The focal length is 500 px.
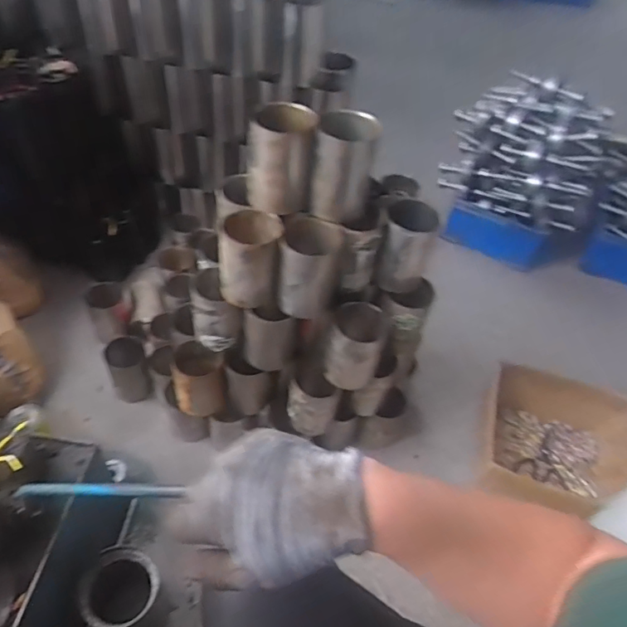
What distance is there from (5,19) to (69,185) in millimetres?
409

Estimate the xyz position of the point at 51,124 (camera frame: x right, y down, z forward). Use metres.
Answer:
(-0.589, -0.419, 1.137)

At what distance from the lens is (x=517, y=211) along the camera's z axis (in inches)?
59.93

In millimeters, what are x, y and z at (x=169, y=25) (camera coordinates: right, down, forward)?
(-336, -659, 1208)

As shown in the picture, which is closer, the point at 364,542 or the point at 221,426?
the point at 364,542

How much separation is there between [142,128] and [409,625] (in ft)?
4.496

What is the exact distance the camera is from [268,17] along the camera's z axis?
117.2 centimetres

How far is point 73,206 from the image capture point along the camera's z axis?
122.0cm

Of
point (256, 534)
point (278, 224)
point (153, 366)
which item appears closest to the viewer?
point (256, 534)

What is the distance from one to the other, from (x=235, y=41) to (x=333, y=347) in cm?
80.3

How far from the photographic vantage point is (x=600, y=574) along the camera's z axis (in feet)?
1.174

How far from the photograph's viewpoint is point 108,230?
1332mm

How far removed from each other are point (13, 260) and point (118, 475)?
0.627 meters

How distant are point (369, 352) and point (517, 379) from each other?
0.517 meters

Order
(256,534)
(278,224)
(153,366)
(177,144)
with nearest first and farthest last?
(256,534)
(278,224)
(153,366)
(177,144)

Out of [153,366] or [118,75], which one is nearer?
[153,366]

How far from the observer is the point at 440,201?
5.365ft

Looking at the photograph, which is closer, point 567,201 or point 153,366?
point 153,366

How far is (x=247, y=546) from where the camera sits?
31.0 cm

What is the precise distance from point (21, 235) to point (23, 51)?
17.03 inches

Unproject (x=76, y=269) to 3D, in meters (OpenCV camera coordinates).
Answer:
(-0.634, -0.113, 1.321)

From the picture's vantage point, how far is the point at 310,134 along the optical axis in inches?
29.06

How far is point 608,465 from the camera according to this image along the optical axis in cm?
110.0
